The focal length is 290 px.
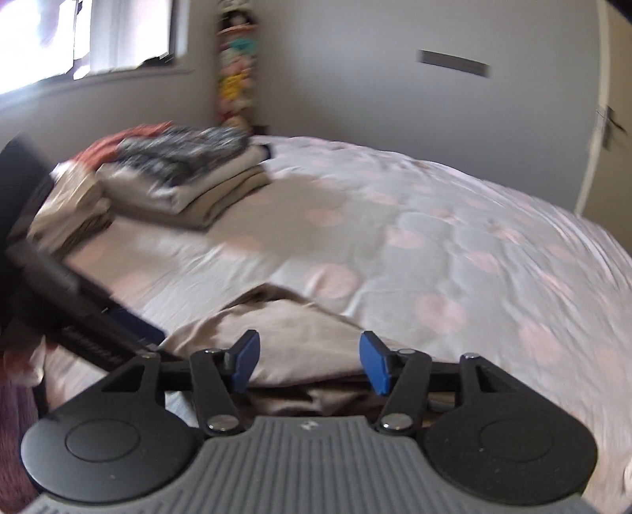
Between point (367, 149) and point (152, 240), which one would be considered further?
point (367, 149)

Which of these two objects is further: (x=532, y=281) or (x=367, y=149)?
(x=367, y=149)

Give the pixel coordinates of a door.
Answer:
(608, 119)

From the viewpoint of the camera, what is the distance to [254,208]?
55.4 centimetres

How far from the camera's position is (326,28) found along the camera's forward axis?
150.1cm

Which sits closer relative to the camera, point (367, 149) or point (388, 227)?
point (388, 227)

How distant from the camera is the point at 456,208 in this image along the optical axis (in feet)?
2.13

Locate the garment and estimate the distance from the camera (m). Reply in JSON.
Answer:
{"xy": [284, 328], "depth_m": 0.202}

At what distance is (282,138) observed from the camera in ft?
3.83

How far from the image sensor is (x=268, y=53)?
5.713 feet

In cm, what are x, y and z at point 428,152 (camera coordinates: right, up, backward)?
(73.4, 71.6, -166.1)

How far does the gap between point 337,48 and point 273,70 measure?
1.687 ft

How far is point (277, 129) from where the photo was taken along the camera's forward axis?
2056 mm

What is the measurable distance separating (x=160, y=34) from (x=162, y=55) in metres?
0.21

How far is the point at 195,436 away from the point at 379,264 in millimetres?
395

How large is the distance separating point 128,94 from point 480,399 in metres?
1.96

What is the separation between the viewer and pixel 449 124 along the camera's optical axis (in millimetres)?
1520

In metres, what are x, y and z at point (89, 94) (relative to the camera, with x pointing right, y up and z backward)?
(-1.202, 0.926, -1.044)

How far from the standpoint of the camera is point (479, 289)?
0.39 meters
